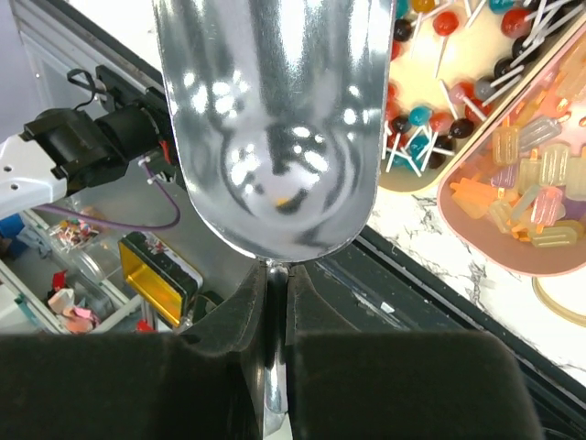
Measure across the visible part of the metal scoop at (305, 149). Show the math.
Actual size ~ 5.3 cm
Opposite edges: (179, 149), (379, 149)
Size in the image = 379 - 179 = 200 px
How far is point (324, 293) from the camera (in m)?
0.472
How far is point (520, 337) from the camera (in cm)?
33.5
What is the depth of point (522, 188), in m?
0.246
